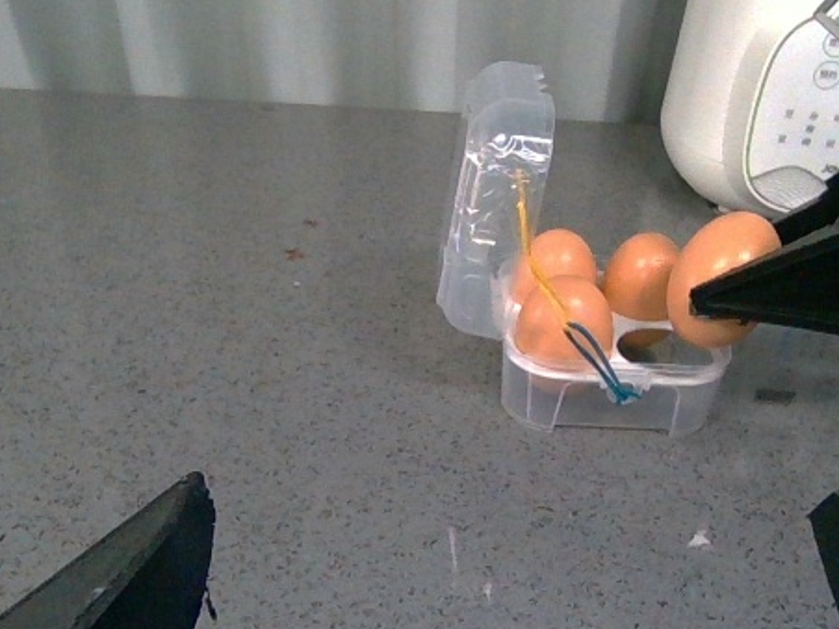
* **the brown egg located at (739, 236) ahead of fingertips along the tool axis:** 198 millimeters.
* **sideways offset of the brown egg located at (739, 236) from fingertips:** Right: 107 millimeters.
